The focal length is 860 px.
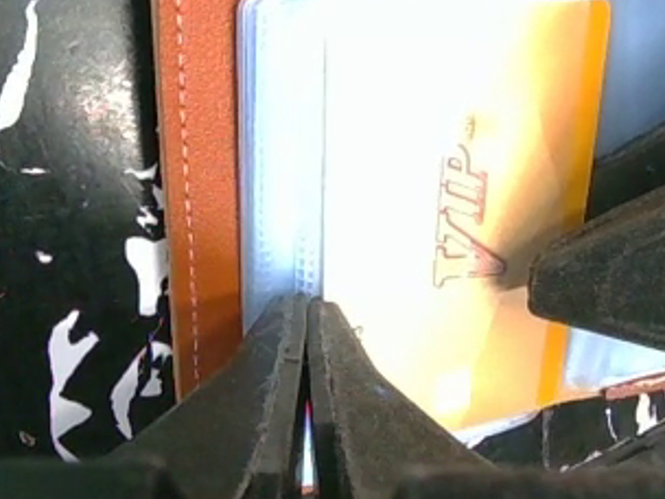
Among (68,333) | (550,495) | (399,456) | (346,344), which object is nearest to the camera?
(550,495)

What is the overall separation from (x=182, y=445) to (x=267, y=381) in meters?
0.021

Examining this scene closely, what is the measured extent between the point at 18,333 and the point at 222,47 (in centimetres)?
5.6

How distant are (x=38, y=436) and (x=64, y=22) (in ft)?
0.225

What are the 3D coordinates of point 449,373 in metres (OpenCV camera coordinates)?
(0.022, 0.024, 0.167)

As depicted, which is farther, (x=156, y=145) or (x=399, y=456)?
(x=156, y=145)

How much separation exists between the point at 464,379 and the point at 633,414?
7.7 centimetres

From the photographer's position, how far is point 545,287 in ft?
0.491

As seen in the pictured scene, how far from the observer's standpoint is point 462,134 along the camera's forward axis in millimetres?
147

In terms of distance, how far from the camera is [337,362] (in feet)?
0.361

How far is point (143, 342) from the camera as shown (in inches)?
5.82

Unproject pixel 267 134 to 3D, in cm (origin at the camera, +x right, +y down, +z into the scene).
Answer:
(-1.0, -1.8, 13.4)

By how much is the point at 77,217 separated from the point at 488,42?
0.239 ft

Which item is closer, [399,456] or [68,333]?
[399,456]

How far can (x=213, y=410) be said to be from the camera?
0.306 feet

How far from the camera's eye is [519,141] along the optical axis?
15.2 centimetres

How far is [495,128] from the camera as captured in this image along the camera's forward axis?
0.149 m

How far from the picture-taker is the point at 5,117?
4.90 inches

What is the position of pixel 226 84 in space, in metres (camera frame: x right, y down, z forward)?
(-0.016, -0.026, 0.132)

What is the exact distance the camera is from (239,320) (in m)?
0.149

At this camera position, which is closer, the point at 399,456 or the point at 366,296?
the point at 399,456

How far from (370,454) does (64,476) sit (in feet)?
0.167

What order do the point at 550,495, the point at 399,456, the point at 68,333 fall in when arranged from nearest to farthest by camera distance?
the point at 550,495 < the point at 399,456 < the point at 68,333
